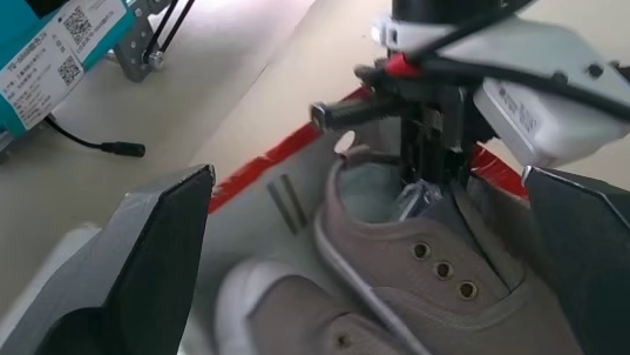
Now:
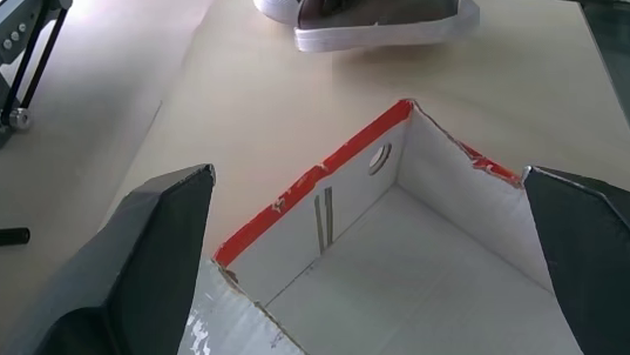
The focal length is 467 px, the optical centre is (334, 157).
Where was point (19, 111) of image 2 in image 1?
[157, 53]
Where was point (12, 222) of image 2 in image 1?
[135, 138]
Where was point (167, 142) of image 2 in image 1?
[264, 98]
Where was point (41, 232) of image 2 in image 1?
[154, 150]
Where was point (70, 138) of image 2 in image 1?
[191, 81]
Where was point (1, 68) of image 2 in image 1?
[150, 17]
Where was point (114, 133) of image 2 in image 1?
[225, 83]
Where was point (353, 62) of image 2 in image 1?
hidden
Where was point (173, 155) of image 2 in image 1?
[266, 109]
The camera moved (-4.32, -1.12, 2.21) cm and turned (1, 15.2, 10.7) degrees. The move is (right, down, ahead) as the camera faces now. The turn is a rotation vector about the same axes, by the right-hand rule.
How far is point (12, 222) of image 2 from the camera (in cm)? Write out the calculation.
In image 1: (135, 138)
Lens distortion: too large to triangulate
Estimated depth ≈ 29.2 cm
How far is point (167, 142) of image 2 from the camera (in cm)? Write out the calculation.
In image 1: (264, 98)
Lens distortion: small
With the camera's turn undone = (264, 98) rotated by (-1, -15.2, -10.7) degrees = (120, 129)
Shift in x = 120 - 167 = -47 px
Pixels from centre = 120 - 334 = -214 px
Depth = (focal length × move right - pixels from centre × move ahead) / shift = (467 × (-4.32) - (-214) × 2.21) / (-47) = (-2017.44 - (-472.94)) / (-47) = -1544.5 / (-47) = 32.9 cm
